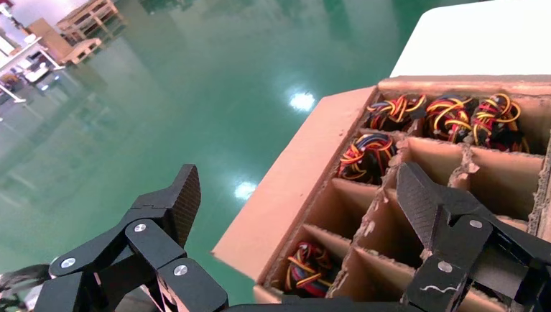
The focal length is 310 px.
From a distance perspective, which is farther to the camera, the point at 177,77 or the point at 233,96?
the point at 177,77

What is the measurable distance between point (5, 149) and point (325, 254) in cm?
445.7

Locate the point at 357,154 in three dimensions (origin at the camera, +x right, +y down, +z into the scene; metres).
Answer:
(0.120, -0.003, 0.458)

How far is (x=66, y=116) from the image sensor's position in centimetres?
359.8

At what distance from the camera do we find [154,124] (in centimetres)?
276.0

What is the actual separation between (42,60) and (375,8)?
5.106 metres

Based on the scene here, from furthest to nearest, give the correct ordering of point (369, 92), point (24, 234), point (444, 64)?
point (24, 234), point (444, 64), point (369, 92)

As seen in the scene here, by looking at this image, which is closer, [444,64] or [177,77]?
[444,64]

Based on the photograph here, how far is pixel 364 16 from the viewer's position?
261.5cm

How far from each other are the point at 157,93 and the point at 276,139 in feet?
5.449

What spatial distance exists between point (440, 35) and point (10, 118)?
5117 mm

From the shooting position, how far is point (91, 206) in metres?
2.409

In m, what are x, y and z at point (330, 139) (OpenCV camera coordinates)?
(0.092, -0.027, 0.518)

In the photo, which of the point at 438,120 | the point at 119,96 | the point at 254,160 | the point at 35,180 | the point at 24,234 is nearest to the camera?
the point at 438,120

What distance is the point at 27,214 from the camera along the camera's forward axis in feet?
8.649

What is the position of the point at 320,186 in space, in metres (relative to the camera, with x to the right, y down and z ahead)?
(0.066, 0.045, 0.465)

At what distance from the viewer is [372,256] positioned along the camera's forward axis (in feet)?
1.199

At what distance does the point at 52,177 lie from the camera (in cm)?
286.9

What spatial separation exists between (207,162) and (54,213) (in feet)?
4.704

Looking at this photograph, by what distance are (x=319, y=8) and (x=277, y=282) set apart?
3113mm

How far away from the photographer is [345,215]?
0.507 meters

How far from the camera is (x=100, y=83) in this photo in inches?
150.89

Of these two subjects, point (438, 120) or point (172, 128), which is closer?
point (438, 120)
